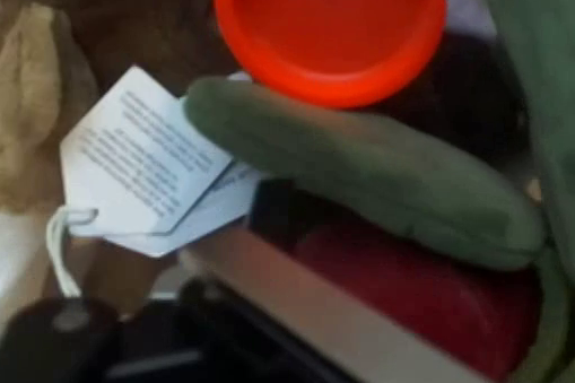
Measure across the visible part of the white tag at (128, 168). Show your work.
Actual size ≈ 3.2 cm
Endpoints: (79, 123), (180, 217)
Size in pixels = √((180 - 79)² + (217 - 123)²) = 138 px
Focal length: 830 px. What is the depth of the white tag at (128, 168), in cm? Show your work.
Depth = focal length × actual size / size in pixels = 830 × 3.2 / 138 = 19.2 cm
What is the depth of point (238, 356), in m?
0.100
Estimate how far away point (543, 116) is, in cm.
16.1
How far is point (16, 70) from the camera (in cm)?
18.7
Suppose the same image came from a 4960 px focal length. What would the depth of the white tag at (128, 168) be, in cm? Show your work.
Depth = focal length × actual size / size in pixels = 4960 × 3.2 / 138 = 115.0 cm
